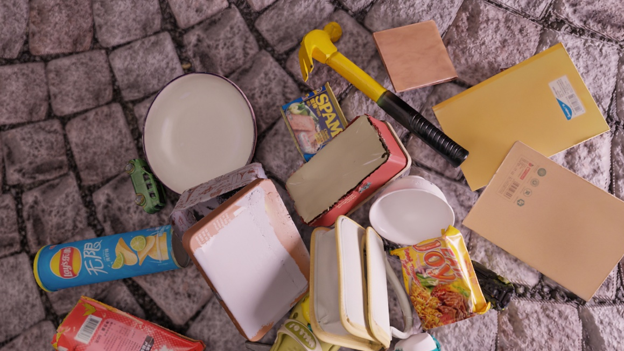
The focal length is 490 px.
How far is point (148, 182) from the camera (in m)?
0.750
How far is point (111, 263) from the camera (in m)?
0.707
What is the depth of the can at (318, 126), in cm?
75.0
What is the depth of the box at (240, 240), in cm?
64.5
